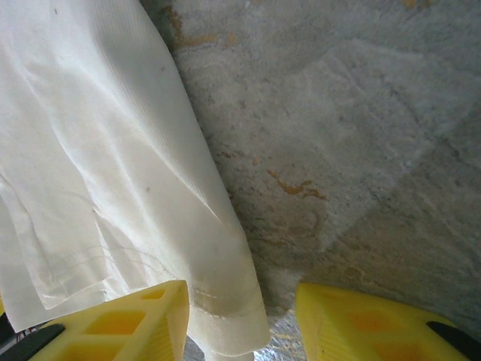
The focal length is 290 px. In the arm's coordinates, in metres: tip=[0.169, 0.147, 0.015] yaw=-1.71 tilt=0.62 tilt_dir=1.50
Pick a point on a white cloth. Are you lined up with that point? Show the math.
White cloth: at (116, 206)
Spot straight below the gripper: (244, 292)
Offset right in the picture ≈ -0.062 m
Offset up in the picture ≈ 0.011 m
Picture right, in the arm's axes = (cos(yaw), sin(yaw)) = (cos(-1.71), sin(-1.71)) = (-0.139, -0.990)
Picture up, in the arm's axes = (-sin(yaw), cos(yaw)) = (0.990, -0.139)
Move = offset right × picture right + offset up × picture up = -0.062 × (-0.139, -0.990) + 0.011 × (0.990, -0.139) = (0.020, 0.060) m
Goal = tip + move = (0.169, 0.147) + (0.020, 0.060) = (0.189, 0.207) m
Distance to move = √(0.020² + 0.060²) = 0.063 m
Lined up (within 0.02 m)? 0.063 ≥ 0.02, so no
